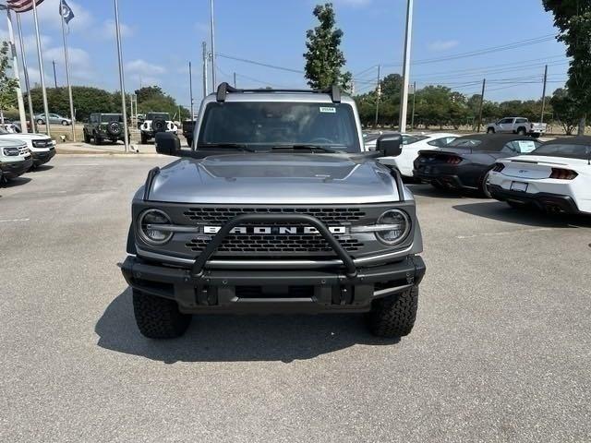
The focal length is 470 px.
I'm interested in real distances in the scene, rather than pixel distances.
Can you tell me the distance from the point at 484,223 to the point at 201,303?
247 inches

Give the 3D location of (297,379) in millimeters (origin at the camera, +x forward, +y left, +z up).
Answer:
(3033, -15, -1019)

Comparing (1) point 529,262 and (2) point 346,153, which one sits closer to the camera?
(2) point 346,153

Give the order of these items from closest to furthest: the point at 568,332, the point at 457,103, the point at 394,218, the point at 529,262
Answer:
the point at 394,218 < the point at 568,332 < the point at 529,262 < the point at 457,103

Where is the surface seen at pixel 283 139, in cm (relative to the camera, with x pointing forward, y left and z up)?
(423, 10, 73)

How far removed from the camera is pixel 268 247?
2.79 metres

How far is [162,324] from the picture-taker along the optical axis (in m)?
3.36

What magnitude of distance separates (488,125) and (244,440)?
4721 cm

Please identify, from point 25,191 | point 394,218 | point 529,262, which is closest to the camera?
point 394,218

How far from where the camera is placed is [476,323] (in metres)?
3.90

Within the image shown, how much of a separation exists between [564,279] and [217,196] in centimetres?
412

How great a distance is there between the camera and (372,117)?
256 feet

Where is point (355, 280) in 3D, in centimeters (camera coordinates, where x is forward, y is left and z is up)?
(277, -35, -34)

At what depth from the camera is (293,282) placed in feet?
8.91

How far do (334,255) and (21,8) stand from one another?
30559mm

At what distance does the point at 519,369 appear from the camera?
3162 mm

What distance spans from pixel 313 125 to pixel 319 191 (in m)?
1.67

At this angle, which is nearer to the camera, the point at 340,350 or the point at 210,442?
the point at 210,442

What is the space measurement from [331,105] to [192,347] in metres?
2.50

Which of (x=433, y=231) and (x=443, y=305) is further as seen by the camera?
(x=433, y=231)

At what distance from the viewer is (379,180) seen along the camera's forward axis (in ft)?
10.2

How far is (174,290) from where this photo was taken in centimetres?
281

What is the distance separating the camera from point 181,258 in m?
2.80
